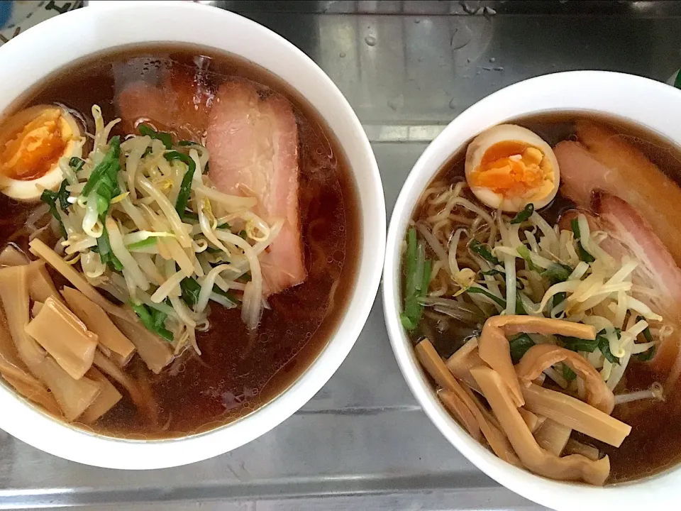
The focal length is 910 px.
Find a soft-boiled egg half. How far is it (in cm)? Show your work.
Location: (511, 168)
Edges: (467, 150), (557, 187)
Size in the image = √((557 − 467)² + (187 − 150)²) = 97 px
Physical size ≈ 4.6 cm
Depth = focal length × physical size / size in the image = 910 × 4.6 / 97 = 43.2 cm
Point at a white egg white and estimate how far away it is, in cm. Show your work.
Location: (503, 137)
Edges: (481, 133), (543, 206)
Size in the image = √((543 − 481)² + (206 − 133)²) = 96 px
Physical size ≈ 4.5 cm
Depth = focal length × physical size / size in the image = 910 × 4.5 / 96 = 42.7 cm
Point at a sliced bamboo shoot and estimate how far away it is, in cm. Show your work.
Location: (528, 441)
Edges: (470, 371), (601, 485)
Size in the image = √((601 − 470)² + (485 − 371)²) = 174 px
Physical size ≈ 7.5 cm
Depth = focal length × physical size / size in the image = 910 × 7.5 / 174 = 39.2 cm
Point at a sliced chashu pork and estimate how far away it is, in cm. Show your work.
Location: (261, 171)
Edges: (235, 81), (293, 284)
Size in the image = √((293 − 235)² + (284 − 81)²) = 211 px
Physical size ≈ 9.6 cm
Depth = focal length × physical size / size in the image = 910 × 9.6 / 211 = 41.4 cm
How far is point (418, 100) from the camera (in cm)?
49.4
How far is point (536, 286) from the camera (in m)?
0.417
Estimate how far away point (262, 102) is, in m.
0.416
